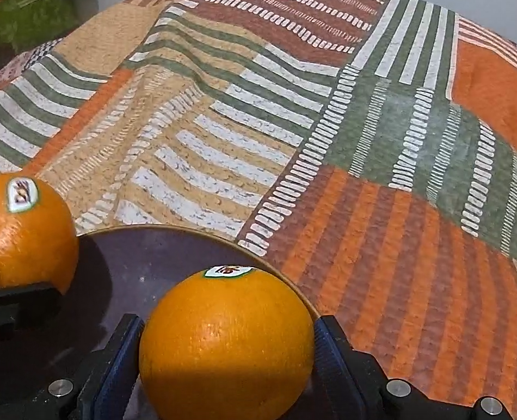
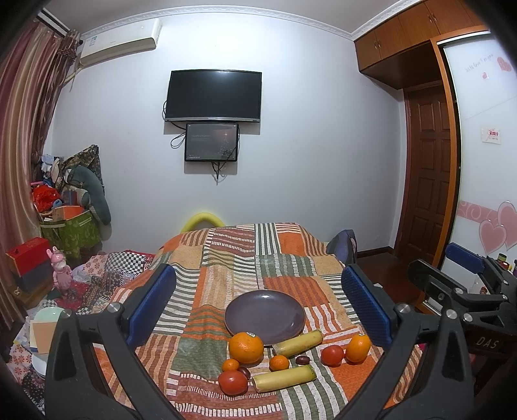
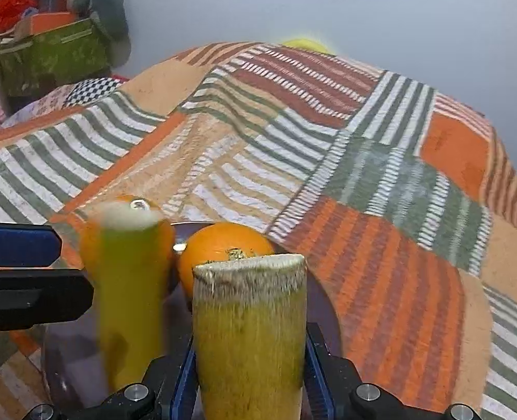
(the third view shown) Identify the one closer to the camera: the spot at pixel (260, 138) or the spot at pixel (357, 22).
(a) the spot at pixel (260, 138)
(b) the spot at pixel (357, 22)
(a)

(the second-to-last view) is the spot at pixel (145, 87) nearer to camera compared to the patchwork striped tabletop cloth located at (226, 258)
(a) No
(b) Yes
(a)

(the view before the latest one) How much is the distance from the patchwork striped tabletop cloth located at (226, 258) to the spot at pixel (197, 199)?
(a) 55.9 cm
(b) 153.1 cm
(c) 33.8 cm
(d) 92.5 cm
(d)

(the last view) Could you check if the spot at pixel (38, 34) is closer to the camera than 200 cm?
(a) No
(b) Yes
(b)

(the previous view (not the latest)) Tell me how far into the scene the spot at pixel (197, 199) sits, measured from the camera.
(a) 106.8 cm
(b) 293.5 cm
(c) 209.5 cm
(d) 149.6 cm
(d)

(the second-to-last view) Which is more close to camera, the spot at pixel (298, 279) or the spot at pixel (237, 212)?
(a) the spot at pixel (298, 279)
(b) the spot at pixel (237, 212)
(a)

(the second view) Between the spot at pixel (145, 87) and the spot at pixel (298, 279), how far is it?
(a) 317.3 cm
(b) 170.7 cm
(b)

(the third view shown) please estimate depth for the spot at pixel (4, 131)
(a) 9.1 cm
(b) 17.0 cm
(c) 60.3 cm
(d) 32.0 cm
(d)

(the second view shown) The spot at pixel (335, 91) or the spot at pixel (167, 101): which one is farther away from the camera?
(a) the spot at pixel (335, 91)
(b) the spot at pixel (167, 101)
(a)

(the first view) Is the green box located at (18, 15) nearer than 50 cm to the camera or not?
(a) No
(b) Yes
(a)

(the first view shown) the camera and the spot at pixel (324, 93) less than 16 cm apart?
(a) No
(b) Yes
(a)

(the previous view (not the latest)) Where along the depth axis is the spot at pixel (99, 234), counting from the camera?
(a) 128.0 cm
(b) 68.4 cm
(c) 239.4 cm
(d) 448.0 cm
(a)

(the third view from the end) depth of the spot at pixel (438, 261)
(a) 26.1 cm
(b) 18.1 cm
(b)

